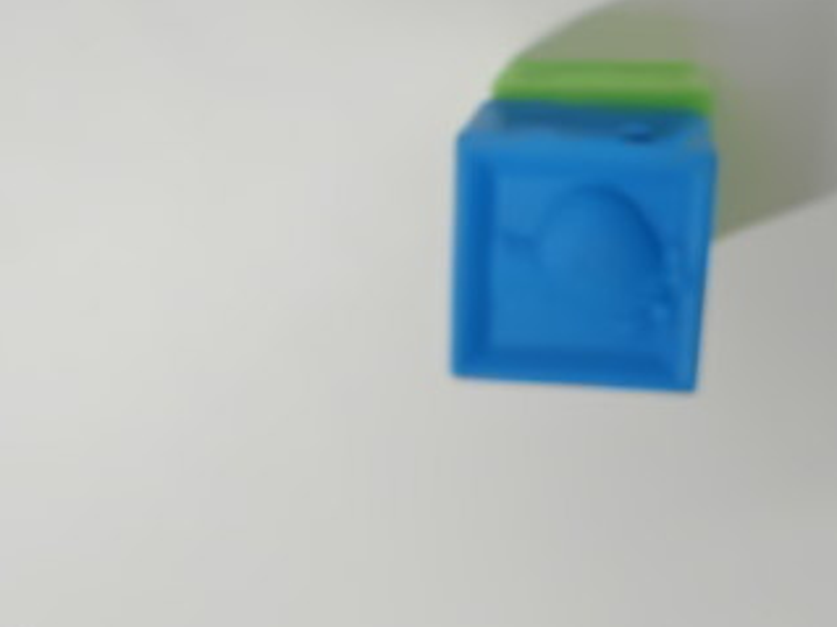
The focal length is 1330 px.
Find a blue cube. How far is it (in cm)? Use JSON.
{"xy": [586, 200], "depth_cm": 27.6}
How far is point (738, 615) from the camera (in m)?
0.417
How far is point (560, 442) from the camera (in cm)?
40.1
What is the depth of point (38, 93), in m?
0.371
